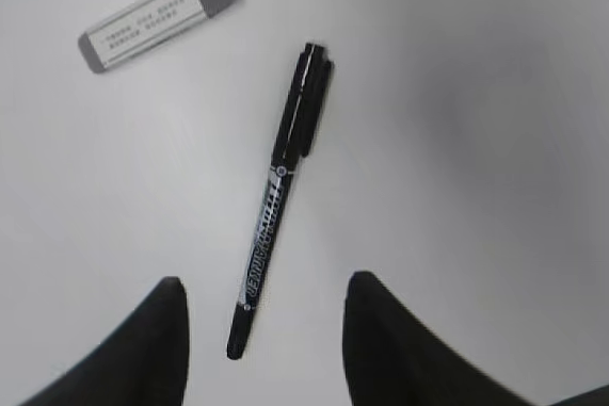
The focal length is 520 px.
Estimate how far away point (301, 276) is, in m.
0.229
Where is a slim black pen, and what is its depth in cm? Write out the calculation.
Location: (273, 197)
Opposite edges: (235, 359), (321, 45)
Size in pixels = √((321 − 235)² + (359 − 45)²) = 326 px
Actual size ≈ 13.9 cm
Depth = focal length × actual size / size in pixels = 520 × 13.9 / 326 = 22.2 cm
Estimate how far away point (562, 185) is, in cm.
21.3
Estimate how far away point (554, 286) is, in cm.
22.5
